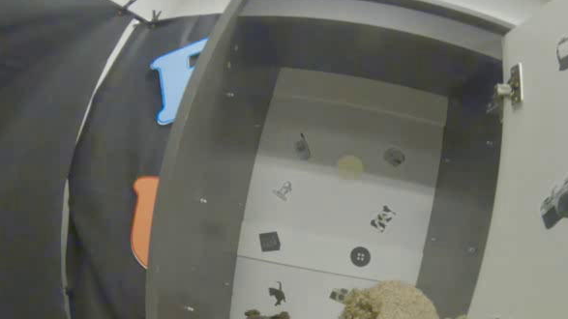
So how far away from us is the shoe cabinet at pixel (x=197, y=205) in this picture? It's 39.9 centimeters away.
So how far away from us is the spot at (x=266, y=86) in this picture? It's 59.9 centimeters away.
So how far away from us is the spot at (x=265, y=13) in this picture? It's 39.7 centimeters away.
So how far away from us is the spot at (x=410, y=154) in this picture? It's 58.1 centimeters away.
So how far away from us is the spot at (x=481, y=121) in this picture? It's 39.3 centimeters away.
